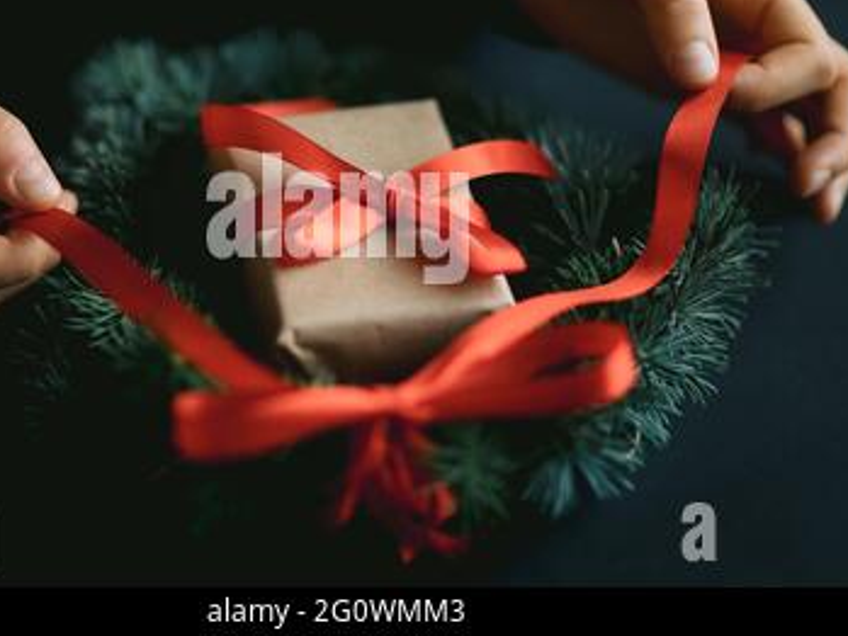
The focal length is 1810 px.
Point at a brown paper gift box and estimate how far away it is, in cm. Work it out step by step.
Pixel: (363, 287)
Opposite edges: (363, 108), (363, 379)
Apparent size = 379 - 108 = 271 px
Real size: about 9.8 cm
Depth = focal length * real size / apparent size = 1810 * 9.8 / 271 = 65.5 cm
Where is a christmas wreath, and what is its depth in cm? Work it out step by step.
Pixel: (547, 224)
Opposite edges: (52, 275), (737, 319)
Apparent size = sqrt((737 - 52)^2 + (319 - 275)^2) = 686 px
Real size: about 26.0 cm
Depth = focal length * real size / apparent size = 1810 * 26.0 / 686 = 68.6 cm
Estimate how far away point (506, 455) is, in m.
0.627
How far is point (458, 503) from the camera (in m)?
0.627
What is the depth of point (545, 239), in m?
0.717
